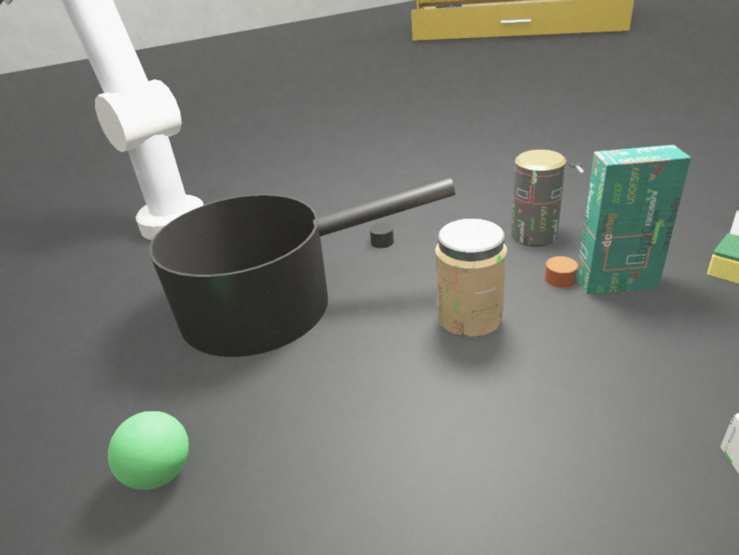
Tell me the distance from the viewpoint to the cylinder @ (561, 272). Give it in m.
0.674
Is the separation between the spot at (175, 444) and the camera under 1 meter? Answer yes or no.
Yes
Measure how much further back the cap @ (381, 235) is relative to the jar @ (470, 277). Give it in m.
0.225
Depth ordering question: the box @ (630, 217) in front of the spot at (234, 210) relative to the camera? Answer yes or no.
Yes
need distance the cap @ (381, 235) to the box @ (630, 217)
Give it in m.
0.332
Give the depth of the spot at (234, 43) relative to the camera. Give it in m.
2.457
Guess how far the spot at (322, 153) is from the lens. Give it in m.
1.170
